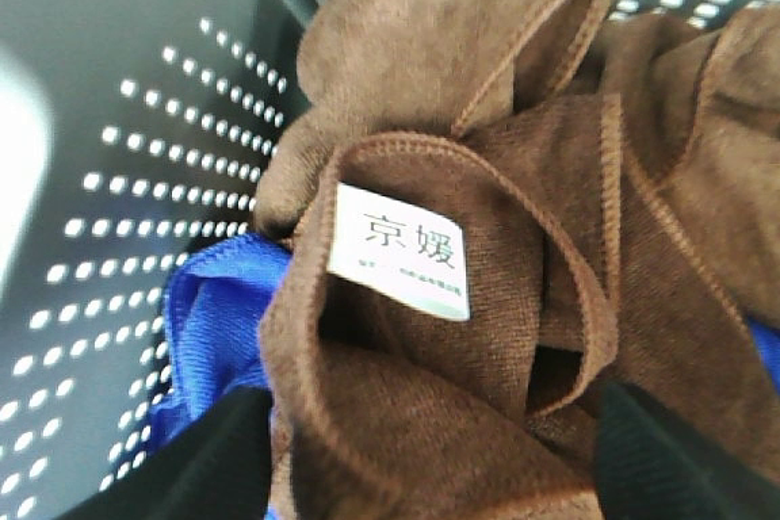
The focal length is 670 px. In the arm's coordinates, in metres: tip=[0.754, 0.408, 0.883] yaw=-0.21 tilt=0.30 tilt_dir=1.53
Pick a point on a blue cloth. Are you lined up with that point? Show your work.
Blue cloth: at (218, 297)
Spot straight below the gripper: (433, 398)
Error right in the image ≈ -0.065 m
Error up in the image ≈ 0.013 m
Image right, in the arm's axes = (cos(yaw), sin(yaw)) = (cos(-0.21), sin(-0.21)) = (0.978, -0.208)
Image up, in the arm's axes = (-sin(yaw), cos(yaw)) = (0.208, 0.978)
Move = error right × image right + error up × image up = -0.065 × (0.978, -0.208) + 0.013 × (0.208, 0.978) = (-0.061, 0.026) m
Target = tip + move = (0.754, 0.408) + (-0.061, 0.026) = (0.693, 0.434) m
Length of the move = √((-0.061)² + 0.026²) = 0.066 m
Lined up (within 0.02 m)? 0.066 ≥ 0.02, so no
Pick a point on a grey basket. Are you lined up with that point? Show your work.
Grey basket: at (149, 87)
Spot straight below the gripper: (433, 398)
Error right in the image ≈ -0.063 m
Error up in the image ≈ 0.065 m
Image right, in the arm's axes = (cos(yaw), sin(yaw)) = (cos(-0.21), sin(-0.21)) = (0.978, -0.208)
Image up, in the arm's axes = (-sin(yaw), cos(yaw)) = (0.208, 0.978)
Move = error right × image right + error up × image up = -0.063 × (0.978, -0.208) + 0.065 × (0.208, 0.978) = (-0.048, 0.077) m
Target = tip + move = (0.754, 0.408) + (-0.048, 0.077) = (0.706, 0.485) m
Length of the move = √((-0.048)² + 0.077²) = 0.091 m
Lined up (within 0.02 m)? 0.091 ≥ 0.02, so no
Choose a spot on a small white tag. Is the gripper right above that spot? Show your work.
Small white tag: at (396, 247)
Spot straight below the gripper: (433, 398)
Error right in the image ≈ -0.009 m
Error up in the image ≈ 0.032 m
Image right, in the arm's axes = (cos(yaw), sin(yaw)) = (cos(-0.21), sin(-0.21)) = (0.978, -0.208)
Image up, in the arm's axes = (-sin(yaw), cos(yaw)) = (0.208, 0.978)
Move = error right × image right + error up × image up = -0.009 × (0.978, -0.208) + 0.032 × (0.208, 0.978) = (-0.002, 0.033) m
Target = tip + move = (0.754, 0.408) + (-0.002, 0.033) = (0.752, 0.441) m
Length of the move = √((-0.002)² + 0.033²) = 0.033 m
Lined up (within 0.02 m)? 0.033 ≥ 0.02, so no
